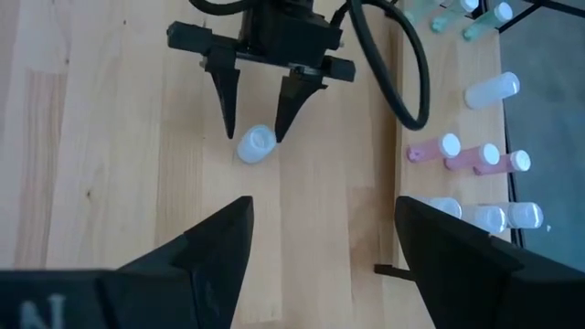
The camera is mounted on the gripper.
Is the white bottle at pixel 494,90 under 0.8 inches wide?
no
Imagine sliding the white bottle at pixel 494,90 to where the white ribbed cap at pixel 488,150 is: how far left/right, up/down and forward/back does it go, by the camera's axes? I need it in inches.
left: 1.7 inches, down: 3.4 inches, back: 2.0 inches
